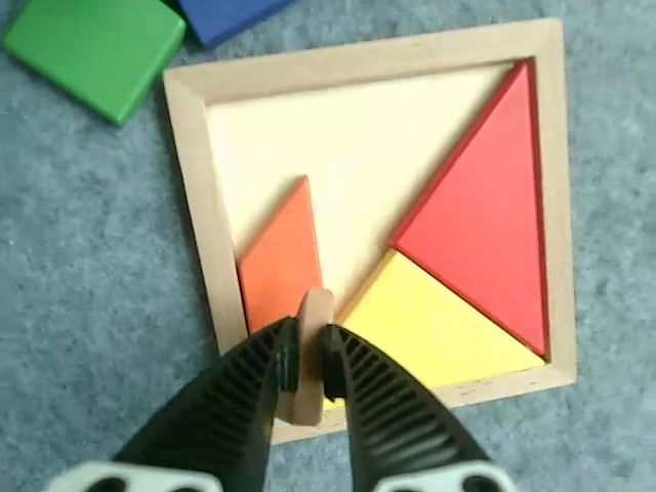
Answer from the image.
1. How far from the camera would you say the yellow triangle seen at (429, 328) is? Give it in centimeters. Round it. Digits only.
15
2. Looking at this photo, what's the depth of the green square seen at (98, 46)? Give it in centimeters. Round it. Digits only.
13
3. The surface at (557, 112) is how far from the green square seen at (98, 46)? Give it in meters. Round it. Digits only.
0.14
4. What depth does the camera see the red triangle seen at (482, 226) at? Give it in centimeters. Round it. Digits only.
15
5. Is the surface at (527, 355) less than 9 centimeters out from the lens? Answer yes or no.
no
